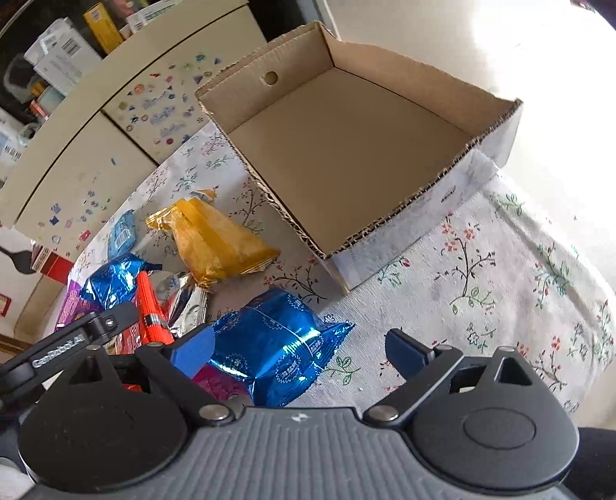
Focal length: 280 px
How far is it from the spot at [538, 234] over to the spot at [542, 243] (inches)? Digits only.
0.4
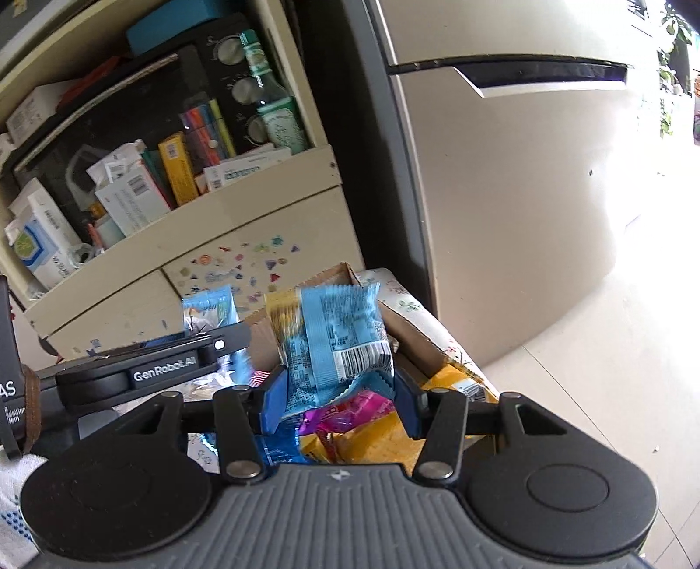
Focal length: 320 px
How far is it from the spot at [468, 238] over to the spot at [441, 57] (inches)? Digits only.
9.3
